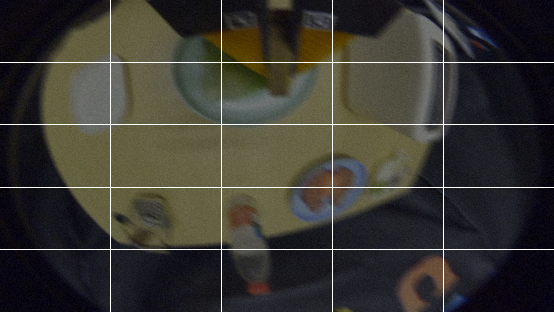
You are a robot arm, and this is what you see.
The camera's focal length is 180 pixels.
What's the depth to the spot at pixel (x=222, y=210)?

378 mm.

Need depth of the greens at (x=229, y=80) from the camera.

208 mm.

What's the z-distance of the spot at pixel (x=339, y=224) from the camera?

612 mm.

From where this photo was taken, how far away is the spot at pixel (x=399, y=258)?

418 mm.

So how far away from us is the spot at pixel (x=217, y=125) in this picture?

277 mm.

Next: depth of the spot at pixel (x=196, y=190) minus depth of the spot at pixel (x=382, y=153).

-87 mm.

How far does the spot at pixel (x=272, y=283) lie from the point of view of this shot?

429 mm.

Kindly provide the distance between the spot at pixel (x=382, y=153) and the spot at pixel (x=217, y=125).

409 mm.

